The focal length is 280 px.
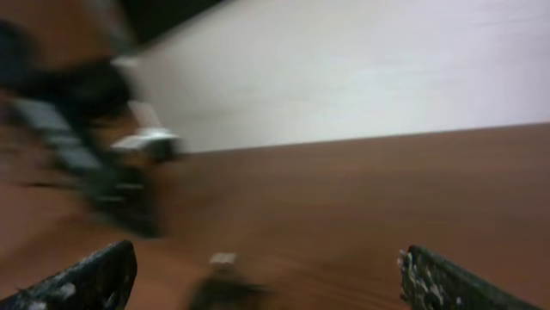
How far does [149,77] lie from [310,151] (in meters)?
0.645

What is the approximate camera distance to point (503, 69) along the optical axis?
463 millimetres

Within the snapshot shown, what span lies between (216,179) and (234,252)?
315 mm

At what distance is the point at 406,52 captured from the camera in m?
0.526

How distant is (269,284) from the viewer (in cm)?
35.3

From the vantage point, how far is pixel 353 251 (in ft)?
1.164

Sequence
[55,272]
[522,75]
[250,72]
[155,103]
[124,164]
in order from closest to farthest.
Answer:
[124,164]
[522,75]
[55,272]
[250,72]
[155,103]

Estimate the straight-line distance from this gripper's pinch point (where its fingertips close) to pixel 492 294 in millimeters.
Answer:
59

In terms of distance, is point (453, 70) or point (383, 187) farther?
point (453, 70)

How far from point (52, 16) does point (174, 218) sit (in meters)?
0.745

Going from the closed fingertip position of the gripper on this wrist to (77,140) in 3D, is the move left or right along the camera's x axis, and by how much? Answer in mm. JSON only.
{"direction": "left", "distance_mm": 214}

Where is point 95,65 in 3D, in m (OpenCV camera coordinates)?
(-0.211, -0.106, 0.331)

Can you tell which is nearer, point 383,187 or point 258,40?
point 383,187

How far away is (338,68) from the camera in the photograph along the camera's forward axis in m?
0.611

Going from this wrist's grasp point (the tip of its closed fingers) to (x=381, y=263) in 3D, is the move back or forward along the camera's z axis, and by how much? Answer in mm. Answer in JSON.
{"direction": "forward", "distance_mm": 231}

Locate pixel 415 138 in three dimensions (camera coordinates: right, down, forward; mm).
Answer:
(291, -34, 566)

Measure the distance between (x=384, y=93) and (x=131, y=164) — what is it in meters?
0.498

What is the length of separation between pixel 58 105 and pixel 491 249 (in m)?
0.492

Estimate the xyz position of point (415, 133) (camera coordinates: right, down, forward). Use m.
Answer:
(0.301, -0.044, 0.585)

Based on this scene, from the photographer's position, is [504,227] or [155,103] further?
[155,103]

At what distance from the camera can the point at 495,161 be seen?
418mm

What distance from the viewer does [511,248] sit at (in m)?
0.287

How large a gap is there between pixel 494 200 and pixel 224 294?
1.207 ft

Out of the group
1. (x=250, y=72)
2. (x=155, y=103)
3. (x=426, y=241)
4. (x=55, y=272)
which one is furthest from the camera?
(x=155, y=103)

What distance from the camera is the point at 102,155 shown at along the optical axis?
0.310 m

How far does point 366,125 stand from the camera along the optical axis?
0.637 m

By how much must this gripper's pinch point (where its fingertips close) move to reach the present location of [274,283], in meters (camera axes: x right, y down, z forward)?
(0.003, 0.128, 0.257)
